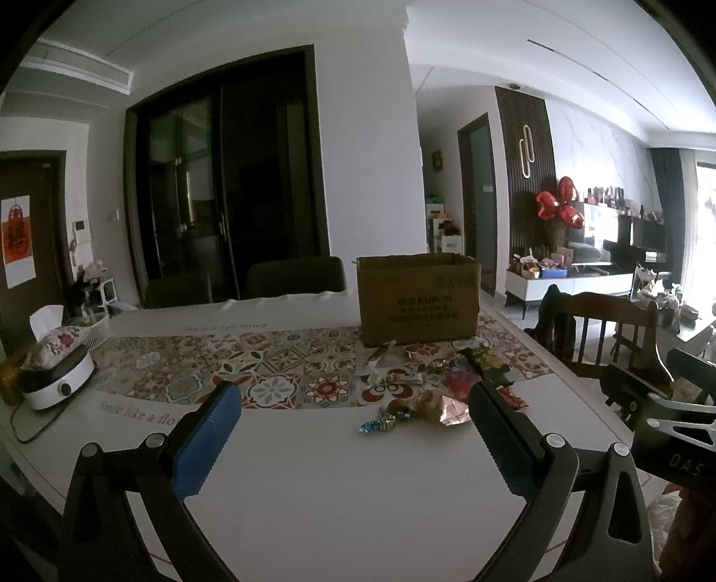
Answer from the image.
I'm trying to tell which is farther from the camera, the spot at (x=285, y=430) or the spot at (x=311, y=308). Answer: the spot at (x=311, y=308)
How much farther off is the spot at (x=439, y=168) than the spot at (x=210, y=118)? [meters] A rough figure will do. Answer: 2.6 m
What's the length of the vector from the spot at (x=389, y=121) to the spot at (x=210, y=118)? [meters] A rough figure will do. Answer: 1.2 m
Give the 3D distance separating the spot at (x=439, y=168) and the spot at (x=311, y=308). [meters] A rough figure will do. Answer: 4.2 m
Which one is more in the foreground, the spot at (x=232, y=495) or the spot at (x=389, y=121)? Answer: the spot at (x=232, y=495)
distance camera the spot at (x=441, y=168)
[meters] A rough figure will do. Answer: 3.9 m
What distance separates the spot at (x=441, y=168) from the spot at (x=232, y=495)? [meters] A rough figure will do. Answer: 4.6 m
